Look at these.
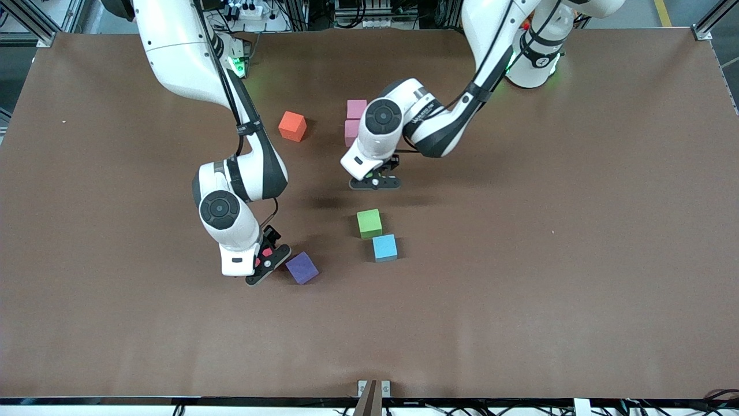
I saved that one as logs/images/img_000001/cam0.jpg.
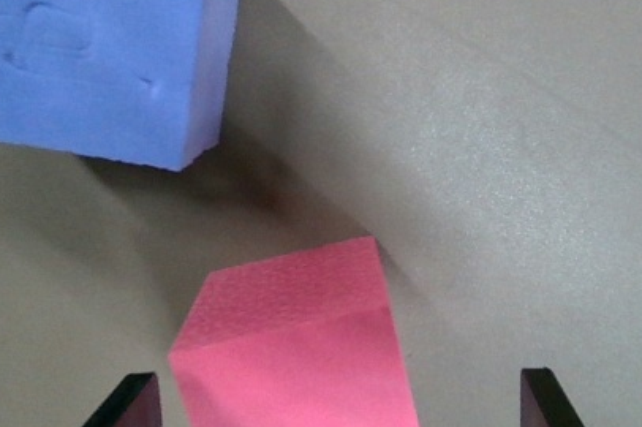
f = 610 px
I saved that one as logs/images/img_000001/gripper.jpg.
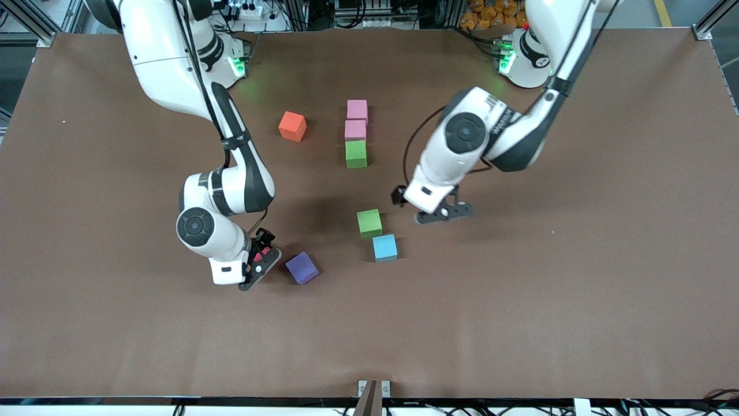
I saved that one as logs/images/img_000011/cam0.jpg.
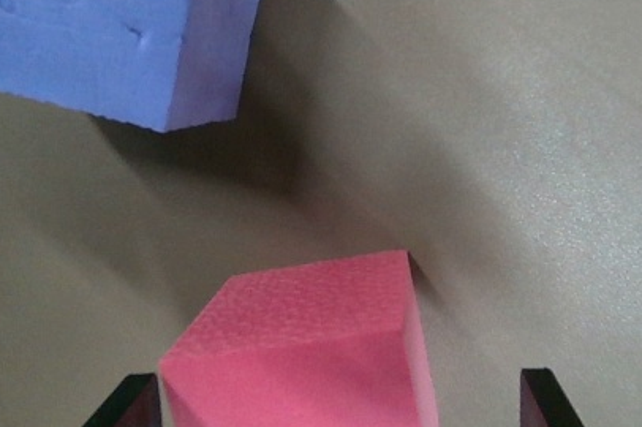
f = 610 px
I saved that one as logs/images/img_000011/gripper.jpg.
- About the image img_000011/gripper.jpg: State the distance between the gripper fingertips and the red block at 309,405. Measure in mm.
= 31
